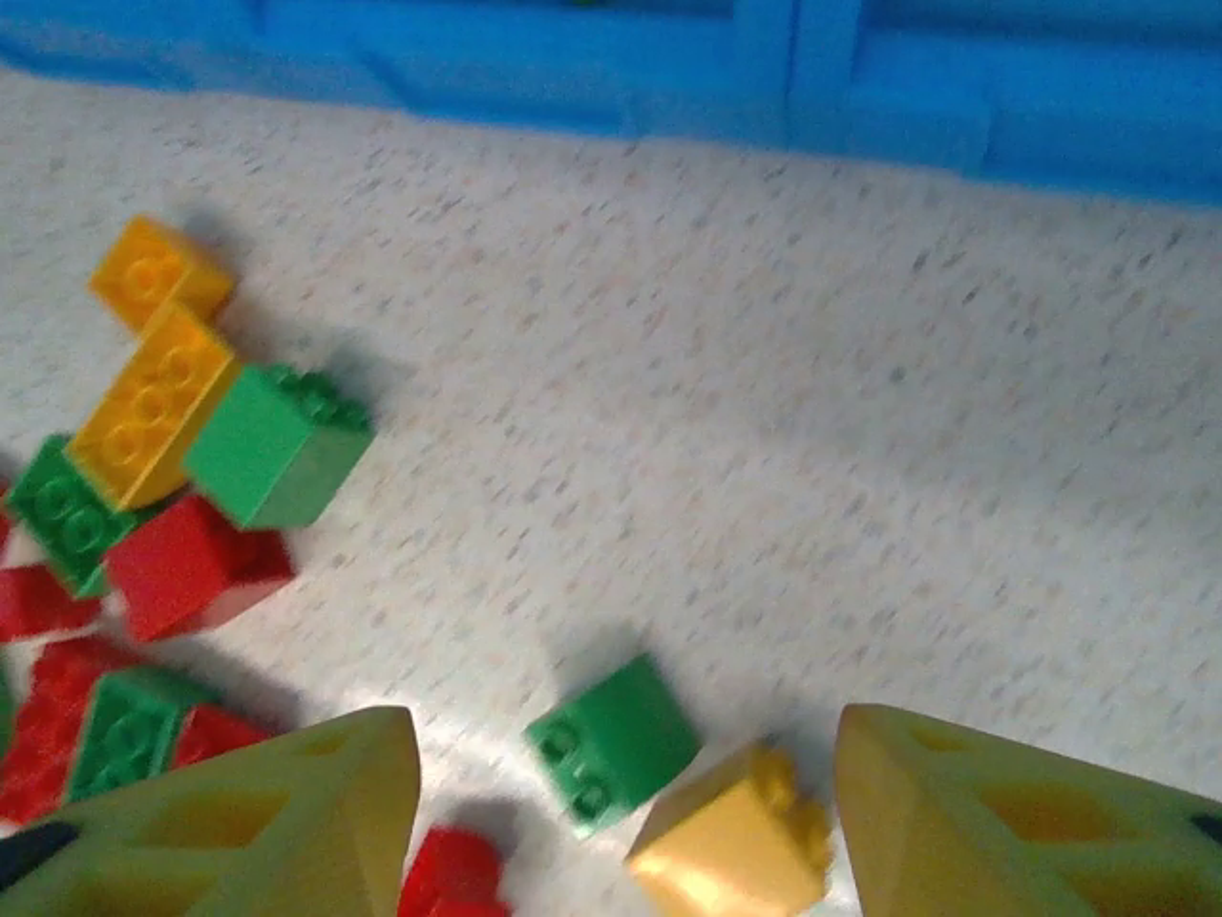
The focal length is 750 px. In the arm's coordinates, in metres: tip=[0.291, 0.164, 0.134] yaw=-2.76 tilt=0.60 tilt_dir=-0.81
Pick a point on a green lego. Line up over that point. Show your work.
Green lego: pixel (621, 740)
Spot straight below the gripper: (729, 627)
Gap right in the picture ≈ -0.026 m
Gap up in the picture ≈ -0.027 m
Picture right, in the arm's axes = (cos(yaw), sin(yaw)) = (cos(-2.76), sin(-2.76)) = (-0.928, -0.372)
Picture up, in the arm's axes = (-sin(yaw), cos(yaw)) = (0.372, -0.928)
Move = gap right × picture right + gap up × picture up = -0.026 × (-0.928, -0.372) + (-0.027) × (0.372, -0.928) = (0.014, 0.035) m
Target = tip + move = (0.291, 0.164) + (0.014, 0.035) = (0.305, 0.199) m
Length of the move = √(0.014² + 0.035²) = 0.038 m
Lined up before the move (within 0.02 m)? 0.038 ≥ 0.02, so no
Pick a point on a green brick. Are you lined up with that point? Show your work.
Green brick: pixel (277, 447)
Spot straight below the gripper: (729, 627)
Gap right in the picture ≈ -0.125 m
Gap up in the picture ≈ 0.051 m
Picture right, in the arm's axes = (cos(yaw), sin(yaw)) = (cos(-2.76), sin(-2.76)) = (-0.928, -0.372)
Picture up, in the arm's axes = (-sin(yaw), cos(yaw)) = (0.372, -0.928)
Move = gap right × picture right + gap up × picture up = -0.125 × (-0.928, -0.372) + 0.051 × (0.372, -0.928) = (0.135, -0.001) m
Target = tip + move = (0.291, 0.164) + (0.135, -0.001) = (0.426, 0.163) m
Length of the move = √(0.135² + (-0.001)²) = 0.135 m
Lined up (within 0.02 m)? 0.135 ≥ 0.02, so no
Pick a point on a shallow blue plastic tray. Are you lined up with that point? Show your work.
Shallow blue plastic tray: pixel (1075, 94)
Spot straight below the gripper: (729, 627)
Gap right in the picture ≈ 0.077 m
Gap up in the picture ≈ 0.110 m
Picture right, in the arm's axes = (cos(yaw), sin(yaw)) = (cos(-2.76), sin(-2.76)) = (-0.928, -0.372)
Picture up, in the arm's axes = (-sin(yaw), cos(yaw)) = (0.372, -0.928)
Move = gap right × picture right + gap up × picture up = 0.077 × (-0.928, -0.372) + 0.110 × (0.372, -0.928) = (-0.031, -0.131) m
Target = tip + move = (0.291, 0.164) + (-0.031, -0.131) = (0.260, 0.033) m
Length of the move = √((-0.031)² + (-0.131)²) = 0.135 m
Lined up (within 0.02 m)? 0.135 ≥ 0.02, so no
